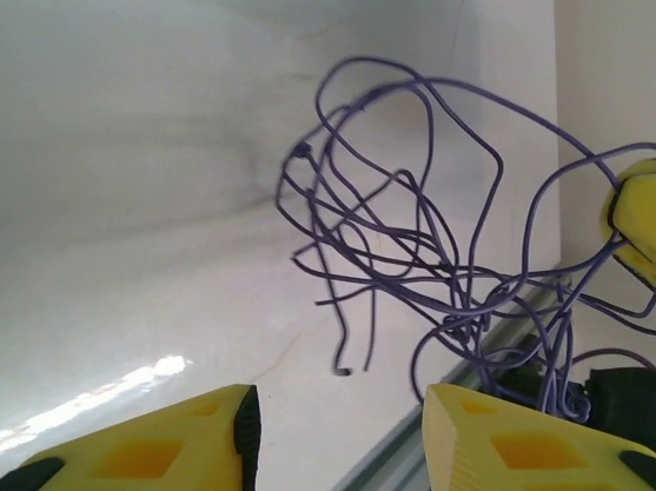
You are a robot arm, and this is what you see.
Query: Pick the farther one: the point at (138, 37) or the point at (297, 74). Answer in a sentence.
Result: Of the pair the point at (138, 37) and the point at (297, 74), the one farther out is the point at (297, 74).
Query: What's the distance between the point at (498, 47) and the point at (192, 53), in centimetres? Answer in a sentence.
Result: Measured in 3D, the distance from the point at (498, 47) to the point at (192, 53) is 32.5cm.
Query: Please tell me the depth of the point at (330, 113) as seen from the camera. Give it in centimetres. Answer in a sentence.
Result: Looking through the camera, the point at (330, 113) is about 21.8cm away.
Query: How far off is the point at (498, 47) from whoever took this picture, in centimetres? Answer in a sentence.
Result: The estimated depth of the point at (498, 47) from the camera is 39.5cm.
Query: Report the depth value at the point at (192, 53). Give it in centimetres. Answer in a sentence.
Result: The camera is separated from the point at (192, 53) by 15.9cm.
